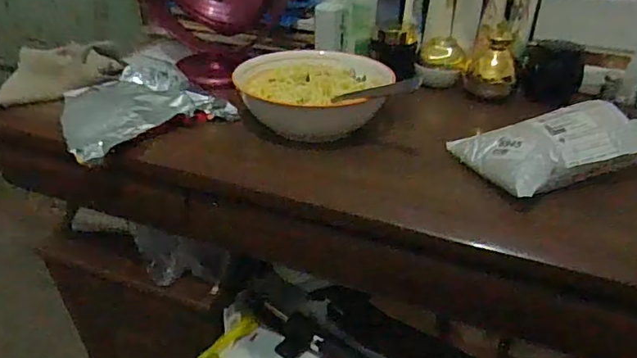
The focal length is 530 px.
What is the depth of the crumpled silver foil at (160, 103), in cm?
64.3
